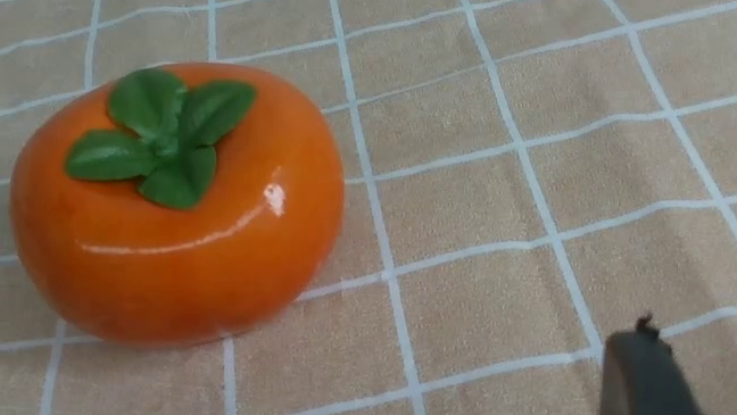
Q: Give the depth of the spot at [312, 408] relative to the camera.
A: Approx. 10.5 in.
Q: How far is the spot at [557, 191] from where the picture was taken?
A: Approx. 12.0 in.
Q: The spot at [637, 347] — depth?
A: Approx. 4.2 in.
